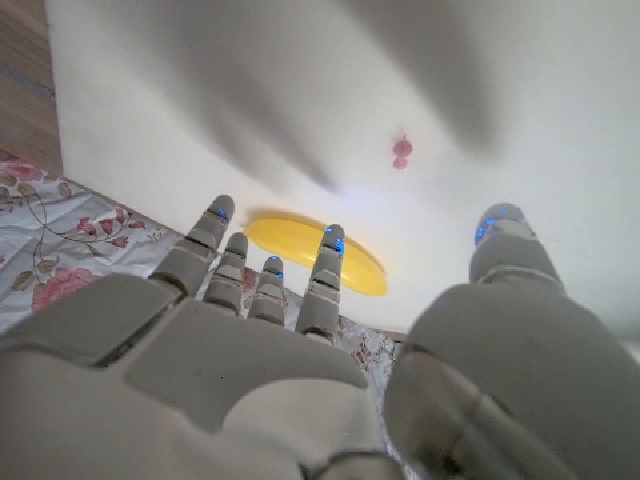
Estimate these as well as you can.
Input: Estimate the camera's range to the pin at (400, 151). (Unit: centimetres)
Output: about 16.2cm
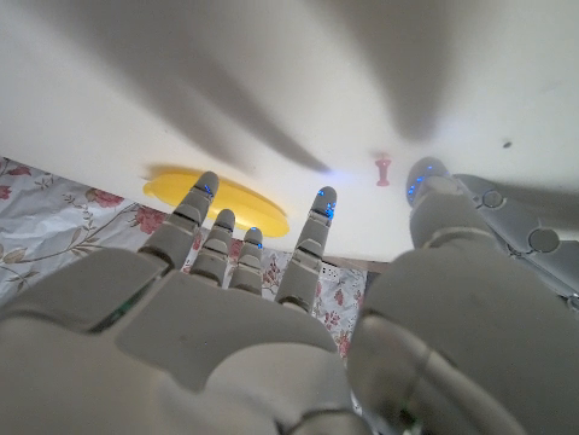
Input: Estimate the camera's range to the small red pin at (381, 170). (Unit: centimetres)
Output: about 17.8cm
